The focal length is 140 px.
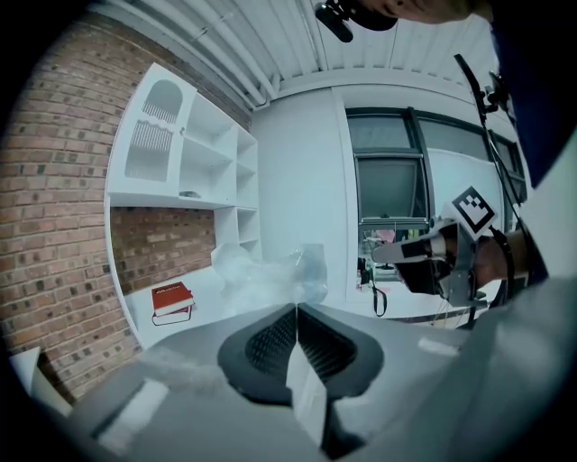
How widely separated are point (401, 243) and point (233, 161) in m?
1.010

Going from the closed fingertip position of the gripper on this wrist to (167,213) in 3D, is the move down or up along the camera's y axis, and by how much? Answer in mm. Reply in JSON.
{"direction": "up", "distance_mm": 172}

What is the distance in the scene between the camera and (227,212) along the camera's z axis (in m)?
0.888

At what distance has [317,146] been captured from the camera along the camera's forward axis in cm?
121.5

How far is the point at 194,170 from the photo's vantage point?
0.758 m

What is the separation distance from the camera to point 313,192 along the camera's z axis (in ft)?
4.176

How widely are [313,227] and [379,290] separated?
0.931 m

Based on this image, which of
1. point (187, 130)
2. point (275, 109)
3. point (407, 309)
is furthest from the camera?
point (275, 109)

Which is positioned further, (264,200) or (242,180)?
(264,200)

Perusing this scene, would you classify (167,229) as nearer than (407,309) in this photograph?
Yes

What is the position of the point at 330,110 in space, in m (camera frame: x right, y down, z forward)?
(0.414, -1.304, 1.129)

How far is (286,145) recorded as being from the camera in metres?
1.309

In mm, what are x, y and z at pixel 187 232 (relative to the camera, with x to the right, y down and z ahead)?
(-710, -3, 802)

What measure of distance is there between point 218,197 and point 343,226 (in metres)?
1.078

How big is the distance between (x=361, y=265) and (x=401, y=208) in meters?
0.867

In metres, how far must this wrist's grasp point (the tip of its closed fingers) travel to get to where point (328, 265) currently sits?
1.265

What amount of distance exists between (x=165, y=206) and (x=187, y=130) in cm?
55.2

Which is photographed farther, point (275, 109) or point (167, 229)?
point (275, 109)

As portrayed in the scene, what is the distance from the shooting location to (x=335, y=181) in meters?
1.202

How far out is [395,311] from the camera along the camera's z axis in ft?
3.494

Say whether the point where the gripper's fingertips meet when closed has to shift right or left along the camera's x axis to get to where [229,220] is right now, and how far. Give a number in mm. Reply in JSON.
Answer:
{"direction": "left", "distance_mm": 436}

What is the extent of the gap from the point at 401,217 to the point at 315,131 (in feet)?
4.422

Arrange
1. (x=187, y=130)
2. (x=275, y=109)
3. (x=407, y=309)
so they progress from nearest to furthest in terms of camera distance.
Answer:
(x=187, y=130)
(x=407, y=309)
(x=275, y=109)

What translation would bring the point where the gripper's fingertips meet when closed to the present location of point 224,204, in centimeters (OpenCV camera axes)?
(-42.3, -23.1, 68.0)

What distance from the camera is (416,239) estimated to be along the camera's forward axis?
14.2cm

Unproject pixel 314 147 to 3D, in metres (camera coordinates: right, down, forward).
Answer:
(0.228, -0.858, 1.226)

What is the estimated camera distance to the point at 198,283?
2.333 feet
